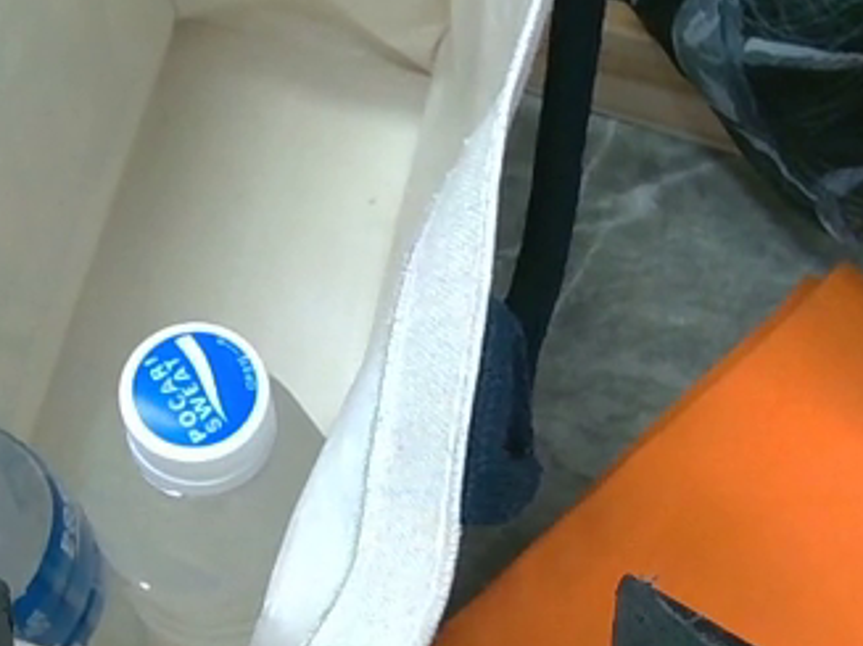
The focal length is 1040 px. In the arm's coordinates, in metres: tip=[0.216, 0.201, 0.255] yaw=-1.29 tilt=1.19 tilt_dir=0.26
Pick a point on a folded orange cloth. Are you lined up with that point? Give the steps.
Folded orange cloth: pixel (851, 618)
Spot straight below the gripper: (306, 634)
Gap right in the picture ≈ 0.196 m
Gap up in the picture ≈ 0.038 m
Picture right, in the arm's axes = (cos(yaw), sin(yaw)) = (cos(-1.29), sin(-1.29)) = (0.277, -0.961)
Picture up, in the arm's axes = (-sin(yaw), cos(yaw)) = (0.961, 0.277)
Move = gap right × picture right + gap up × picture up = 0.196 × (0.277, -0.961) + 0.038 × (0.961, 0.277) = (0.091, -0.178) m
Target = tip + move = (0.216, 0.201) + (0.091, -0.178) = (0.307, 0.023) m
Length of the move = √(0.091² + (-0.178)²) = 0.200 m
Lined up (within 0.02 m)? 0.200 ≥ 0.02, so no
